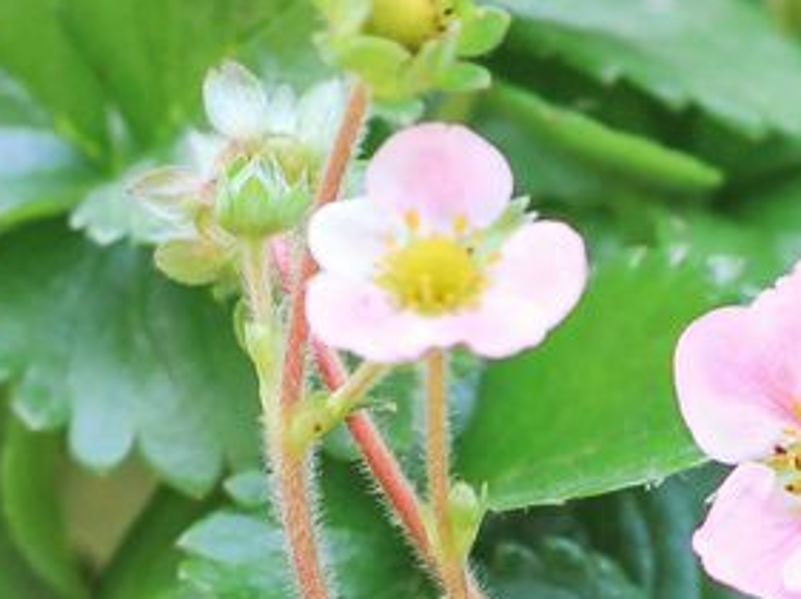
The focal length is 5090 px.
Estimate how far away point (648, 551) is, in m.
0.52
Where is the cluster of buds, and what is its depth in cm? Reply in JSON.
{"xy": [238, 172], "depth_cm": 44.8}
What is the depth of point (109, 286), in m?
0.53
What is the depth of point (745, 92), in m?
0.55
